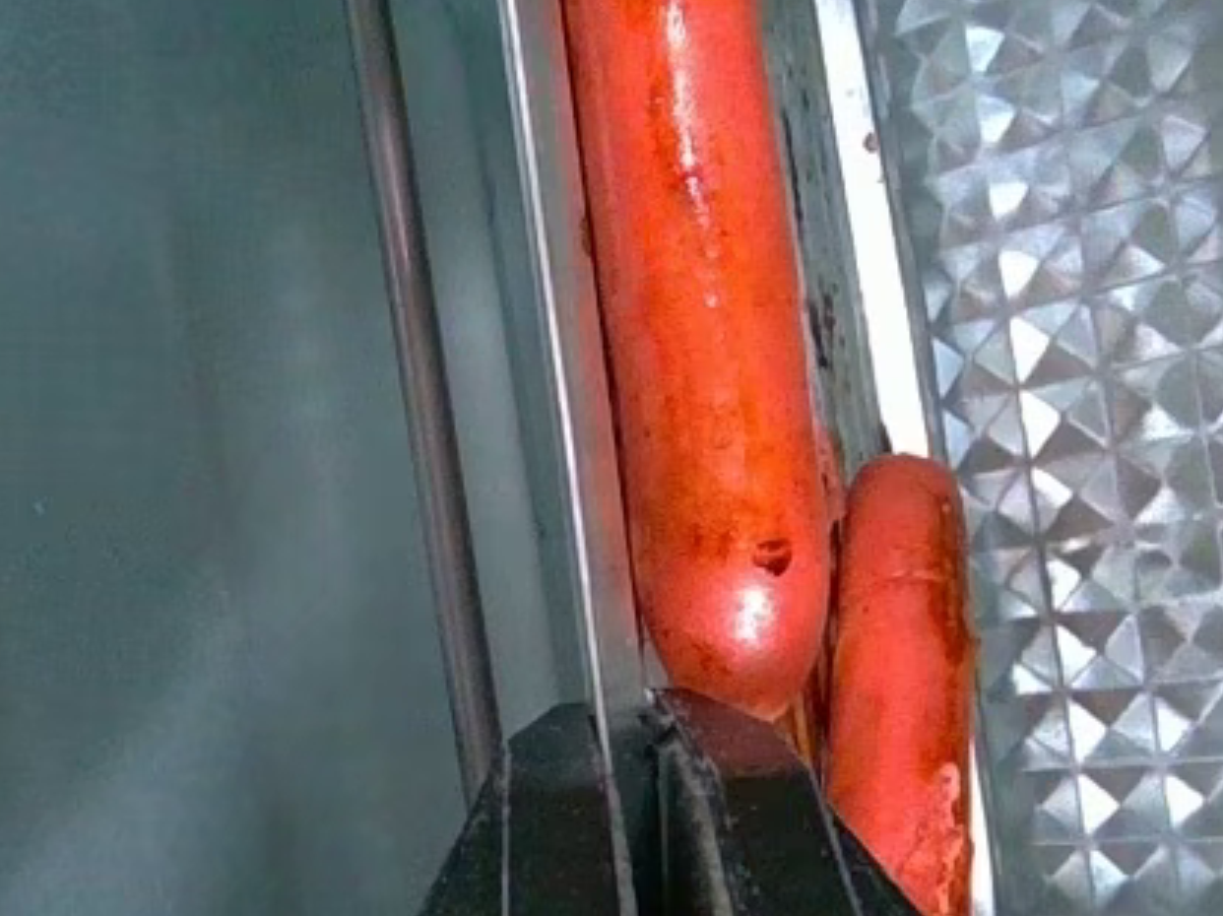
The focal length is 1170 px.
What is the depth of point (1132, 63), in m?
0.22
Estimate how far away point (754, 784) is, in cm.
7.8
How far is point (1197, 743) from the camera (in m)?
0.23
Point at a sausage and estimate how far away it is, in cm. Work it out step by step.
Location: (689, 217)
Edges: (606, 332), (802, 307)
Size in the image = √((802 − 606)² + (332 − 307)²) = 198 px
True size ≈ 1.8 cm
Depth = focal length × true size ÷ size in the image = 1170 × 1.8 ÷ 198 = 10.6 cm
